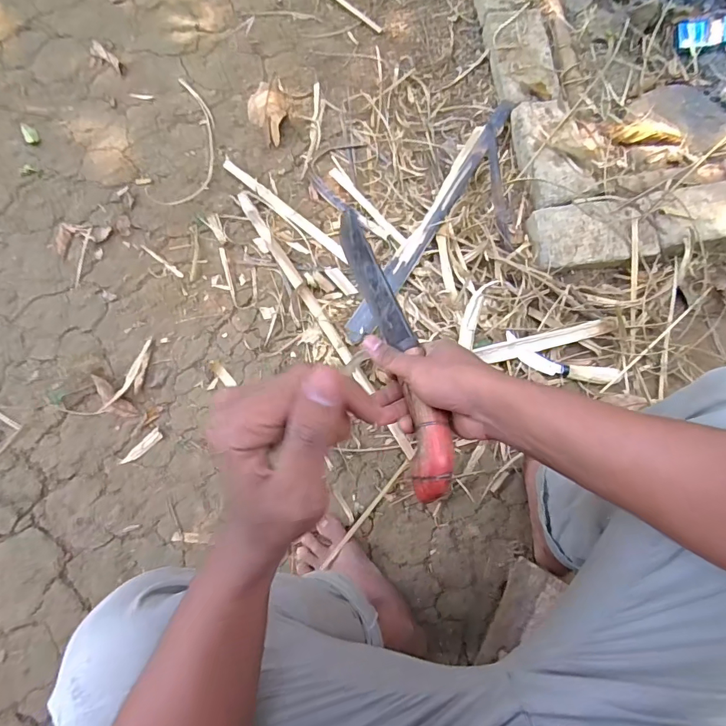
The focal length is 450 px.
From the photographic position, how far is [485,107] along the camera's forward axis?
2.868ft

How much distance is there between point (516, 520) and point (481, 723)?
1.161 ft

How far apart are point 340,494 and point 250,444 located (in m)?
0.541

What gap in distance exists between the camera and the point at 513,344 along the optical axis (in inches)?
28.59

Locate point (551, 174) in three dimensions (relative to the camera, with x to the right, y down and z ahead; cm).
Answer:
(33.3, -32.8, 77.1)

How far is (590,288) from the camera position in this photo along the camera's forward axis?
0.737 m

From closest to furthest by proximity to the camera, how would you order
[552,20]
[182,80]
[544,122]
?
[544,122] < [552,20] < [182,80]

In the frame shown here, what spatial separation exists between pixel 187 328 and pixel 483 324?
1.716 ft

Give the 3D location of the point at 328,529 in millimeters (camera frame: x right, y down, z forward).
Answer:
(-50, 260, 695)

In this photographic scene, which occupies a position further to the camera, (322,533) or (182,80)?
(182,80)

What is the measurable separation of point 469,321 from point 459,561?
376 mm

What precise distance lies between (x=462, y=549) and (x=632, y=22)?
3.760 feet

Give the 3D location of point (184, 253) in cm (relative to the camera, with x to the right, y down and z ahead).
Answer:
(-32.6, -20.1, 87.6)

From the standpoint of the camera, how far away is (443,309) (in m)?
0.766

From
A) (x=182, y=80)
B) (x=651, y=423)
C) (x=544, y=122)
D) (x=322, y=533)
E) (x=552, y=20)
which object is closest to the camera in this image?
(x=651, y=423)

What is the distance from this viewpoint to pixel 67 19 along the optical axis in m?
1.081

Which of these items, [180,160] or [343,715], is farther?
[180,160]

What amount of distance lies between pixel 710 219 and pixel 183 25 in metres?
1.160

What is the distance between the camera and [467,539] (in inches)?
27.00

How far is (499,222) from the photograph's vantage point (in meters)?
0.757

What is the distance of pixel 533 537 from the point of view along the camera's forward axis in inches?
25.77

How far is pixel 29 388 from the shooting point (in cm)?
83.2

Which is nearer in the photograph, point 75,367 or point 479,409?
point 479,409
